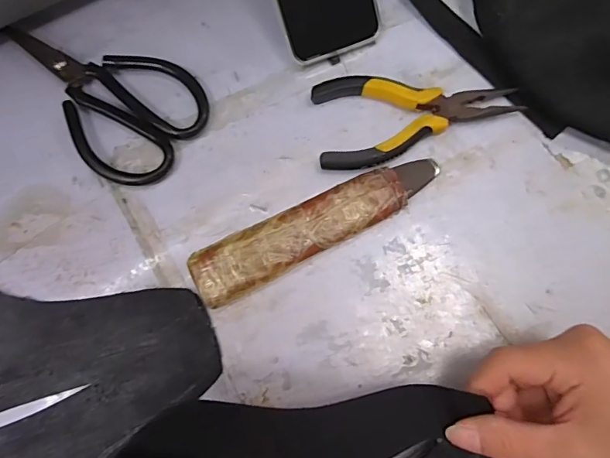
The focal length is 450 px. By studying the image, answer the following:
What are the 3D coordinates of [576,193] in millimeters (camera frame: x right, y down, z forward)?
(204, -27, 338)

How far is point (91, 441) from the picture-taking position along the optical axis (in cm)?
29.0

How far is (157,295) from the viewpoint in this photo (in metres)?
0.314

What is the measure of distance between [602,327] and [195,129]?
330mm

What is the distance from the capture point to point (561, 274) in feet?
1.057

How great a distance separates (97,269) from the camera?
323 mm

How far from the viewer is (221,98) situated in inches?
13.89

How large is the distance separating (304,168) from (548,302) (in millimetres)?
200

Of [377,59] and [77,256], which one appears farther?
[377,59]

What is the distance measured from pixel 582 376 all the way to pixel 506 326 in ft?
0.261

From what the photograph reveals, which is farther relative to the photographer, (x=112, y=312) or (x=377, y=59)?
(x=377, y=59)

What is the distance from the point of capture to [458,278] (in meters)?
0.322

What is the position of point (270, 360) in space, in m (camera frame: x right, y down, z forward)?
(-0.024, 0.091, 0.310)

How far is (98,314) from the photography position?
31.0 centimetres

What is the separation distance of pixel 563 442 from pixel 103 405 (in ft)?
0.910

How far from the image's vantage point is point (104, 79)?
0.342m

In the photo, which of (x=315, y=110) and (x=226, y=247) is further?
(x=315, y=110)

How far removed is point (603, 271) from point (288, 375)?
0.782 feet

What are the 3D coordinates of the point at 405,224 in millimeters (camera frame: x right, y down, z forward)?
(74, -3, 331)

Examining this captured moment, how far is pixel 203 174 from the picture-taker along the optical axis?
0.340 metres

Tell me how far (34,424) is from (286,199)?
226 millimetres
